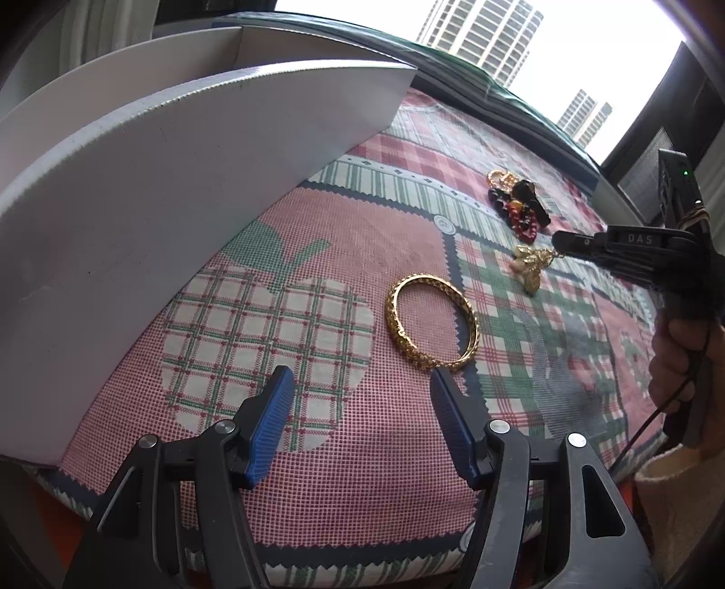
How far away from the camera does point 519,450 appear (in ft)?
0.204

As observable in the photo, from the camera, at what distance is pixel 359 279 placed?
170 millimetres

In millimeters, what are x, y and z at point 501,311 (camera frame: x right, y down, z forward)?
(113, 9, 203)

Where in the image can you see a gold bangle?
(431, 323)

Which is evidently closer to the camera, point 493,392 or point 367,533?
point 367,533

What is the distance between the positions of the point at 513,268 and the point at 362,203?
0.516ft

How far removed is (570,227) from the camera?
38.5 centimetres

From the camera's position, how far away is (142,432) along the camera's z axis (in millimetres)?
85

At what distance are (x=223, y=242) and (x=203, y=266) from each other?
0.063 ft

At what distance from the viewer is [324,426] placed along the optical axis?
0.378ft

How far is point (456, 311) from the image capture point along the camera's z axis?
18.5 centimetres

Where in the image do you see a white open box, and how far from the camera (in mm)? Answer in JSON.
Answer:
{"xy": [181, 150], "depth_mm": 77}

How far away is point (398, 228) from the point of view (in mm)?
209

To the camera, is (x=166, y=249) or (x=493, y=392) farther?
(x=493, y=392)

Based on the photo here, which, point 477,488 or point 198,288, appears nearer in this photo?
point 477,488

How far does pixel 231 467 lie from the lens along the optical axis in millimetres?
61

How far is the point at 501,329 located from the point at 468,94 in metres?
0.633

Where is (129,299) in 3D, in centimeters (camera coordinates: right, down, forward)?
(-10.0, 0.0, 9.1)

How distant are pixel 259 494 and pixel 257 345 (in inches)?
2.75
